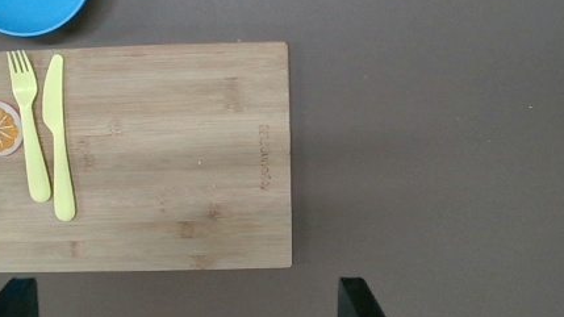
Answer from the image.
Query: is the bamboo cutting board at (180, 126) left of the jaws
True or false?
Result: True
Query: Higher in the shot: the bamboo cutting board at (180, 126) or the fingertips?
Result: The bamboo cutting board at (180, 126)
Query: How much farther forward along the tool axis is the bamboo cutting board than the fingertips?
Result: Roughly 36.3 cm
